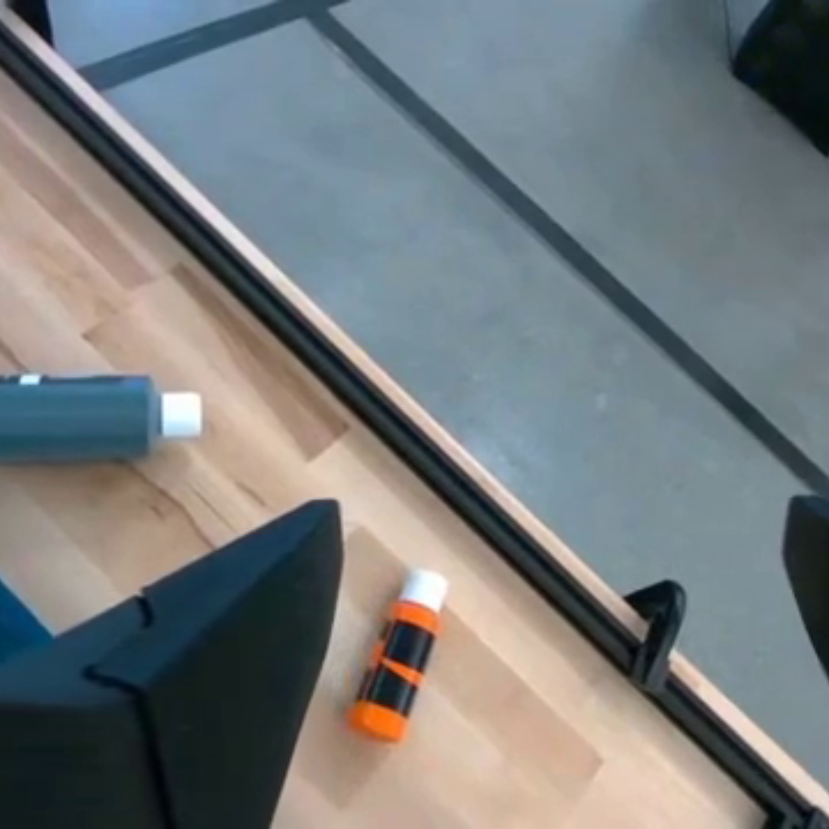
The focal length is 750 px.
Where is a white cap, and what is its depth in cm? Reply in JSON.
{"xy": [180, 404], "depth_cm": 45.3}
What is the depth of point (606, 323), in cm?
184.0
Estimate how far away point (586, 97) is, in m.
2.214
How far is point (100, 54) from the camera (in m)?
1.641
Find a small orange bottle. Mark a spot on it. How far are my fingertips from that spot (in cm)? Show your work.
Where the fingertips would meet: pixel (585, 535), depth ≈ 10.9 cm
Small orange bottle: pixel (411, 632), depth ≈ 45.0 cm
Ahead = object depth − fingertip depth = 45.0 − 10.9 = 34.1 cm
Right of the fingertips ≈ -7.1 cm
Down from the fingertips ≈ 11.6 cm
Distance = √(ahead² + right² + down²) = √(34.1² + (-7.1)² + 11.6²) = 36.7 cm
